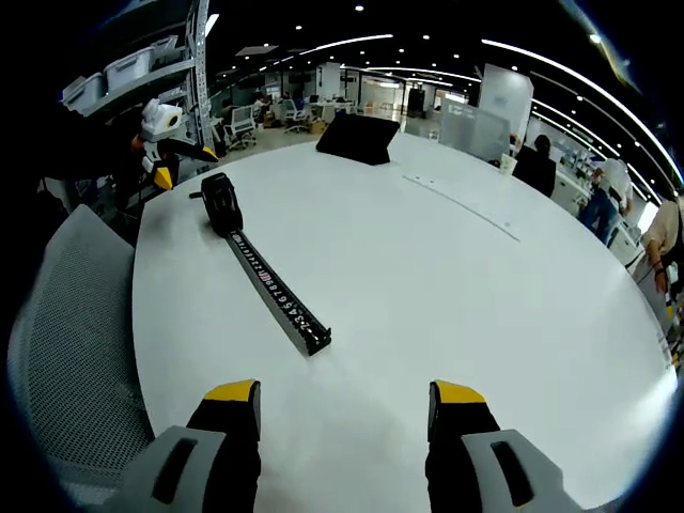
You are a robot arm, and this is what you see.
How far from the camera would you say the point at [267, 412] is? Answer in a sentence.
Seen from the camera, the point at [267, 412] lies at a depth of 0.148 m.
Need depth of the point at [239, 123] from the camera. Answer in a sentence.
The range from the camera to the point at [239, 123] is 2.843 m.
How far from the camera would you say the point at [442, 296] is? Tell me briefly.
The depth of the point at [442, 296] is 0.236 m.
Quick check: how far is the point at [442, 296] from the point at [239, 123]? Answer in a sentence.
Going straight from the point at [442, 296] to the point at [239, 123] covers 4.013 m.
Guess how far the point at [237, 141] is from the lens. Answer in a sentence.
The camera is separated from the point at [237, 141] by 3.105 m.
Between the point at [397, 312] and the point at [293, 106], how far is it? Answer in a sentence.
The segment joining the point at [293, 106] and the point at [397, 312] has a length of 4.576 m.
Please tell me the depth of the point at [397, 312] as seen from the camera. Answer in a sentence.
The distance from the camera to the point at [397, 312] is 0.221 m.
